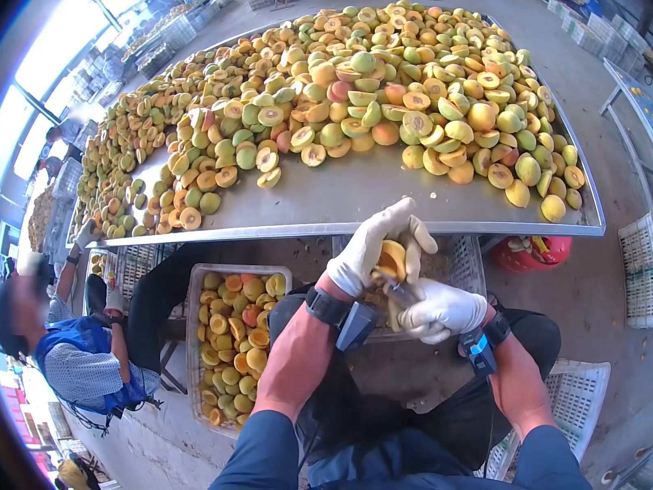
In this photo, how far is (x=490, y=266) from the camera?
0.699 m

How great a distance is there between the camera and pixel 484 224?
369mm

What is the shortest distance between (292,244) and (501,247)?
725mm

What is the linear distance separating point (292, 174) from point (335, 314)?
378mm

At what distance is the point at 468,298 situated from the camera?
277mm

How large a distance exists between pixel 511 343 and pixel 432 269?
1.708ft

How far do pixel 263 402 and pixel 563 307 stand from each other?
41.07 inches

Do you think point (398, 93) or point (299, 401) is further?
point (398, 93)

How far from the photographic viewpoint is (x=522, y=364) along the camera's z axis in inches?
9.30

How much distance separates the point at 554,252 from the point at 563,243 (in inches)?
1.58

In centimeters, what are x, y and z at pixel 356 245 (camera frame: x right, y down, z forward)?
(3.6, 0.1, 29.7)

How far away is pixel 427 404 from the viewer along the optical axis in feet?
2.185

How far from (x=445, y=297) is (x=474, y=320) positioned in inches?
2.29

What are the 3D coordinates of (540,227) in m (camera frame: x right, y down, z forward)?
(0.395, -0.037, 0.341)

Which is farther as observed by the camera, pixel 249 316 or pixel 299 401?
pixel 249 316

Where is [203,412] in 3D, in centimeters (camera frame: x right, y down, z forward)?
(-41.7, 52.5, 59.9)

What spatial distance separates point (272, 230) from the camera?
48.0cm

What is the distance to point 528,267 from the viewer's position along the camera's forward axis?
0.567 meters

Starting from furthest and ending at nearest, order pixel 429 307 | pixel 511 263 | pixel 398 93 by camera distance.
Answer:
pixel 511 263 → pixel 398 93 → pixel 429 307

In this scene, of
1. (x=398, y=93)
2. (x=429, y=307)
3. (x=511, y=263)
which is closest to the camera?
(x=429, y=307)

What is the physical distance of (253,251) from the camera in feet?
3.230

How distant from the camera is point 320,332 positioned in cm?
31.2
